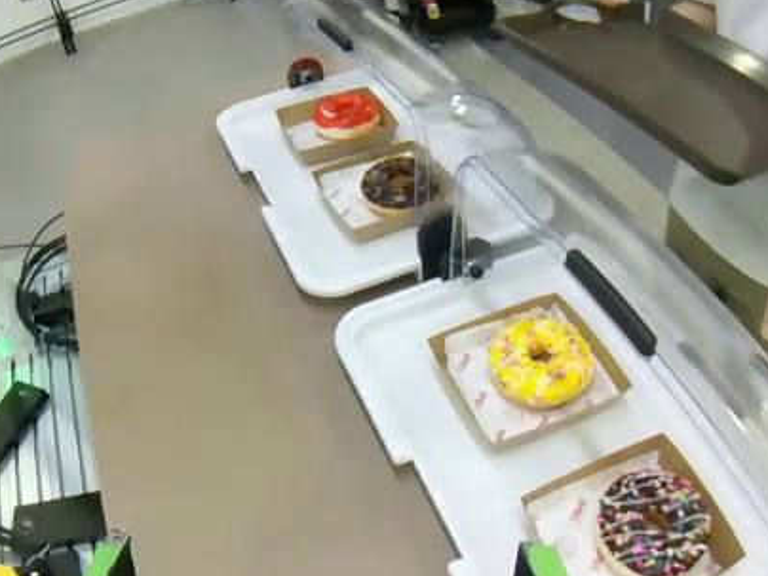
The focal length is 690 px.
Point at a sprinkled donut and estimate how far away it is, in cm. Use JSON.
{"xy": [654, 519], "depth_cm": 47.1}
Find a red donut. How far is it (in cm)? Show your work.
Position in the image: (350, 115)
Opposite edges: (316, 121), (382, 108)
Size in the image = √((382 − 316)² + (121 − 108)²) = 67 px
Actual size ≈ 9.2 cm
Depth = focal length × actual size / size in the image = 690 × 9.2 / 67 = 94.7 cm
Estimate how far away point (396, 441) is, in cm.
57.3
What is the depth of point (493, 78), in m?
2.636
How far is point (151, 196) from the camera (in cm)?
91.4
